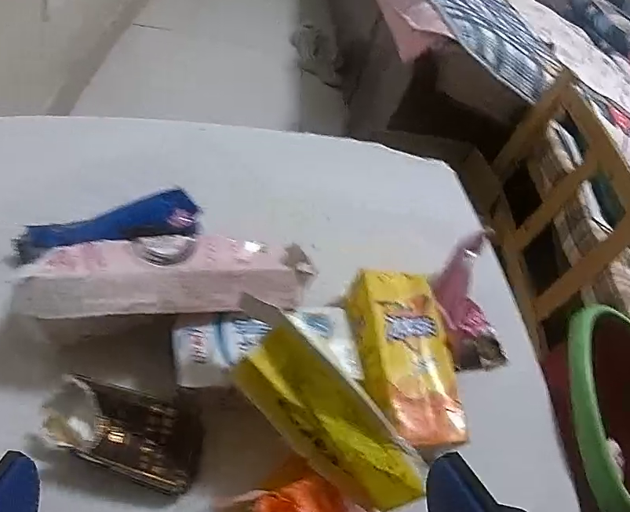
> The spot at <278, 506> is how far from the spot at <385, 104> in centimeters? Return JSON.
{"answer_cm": 97.6}
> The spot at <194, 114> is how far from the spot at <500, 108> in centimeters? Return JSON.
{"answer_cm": 74.4}
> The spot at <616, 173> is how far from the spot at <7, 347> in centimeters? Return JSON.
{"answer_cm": 84.5}
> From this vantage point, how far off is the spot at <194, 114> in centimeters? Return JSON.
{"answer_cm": 118.5}
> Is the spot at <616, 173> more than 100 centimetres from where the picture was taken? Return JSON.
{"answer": false}
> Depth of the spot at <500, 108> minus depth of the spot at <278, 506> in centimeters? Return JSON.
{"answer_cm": 78.3}
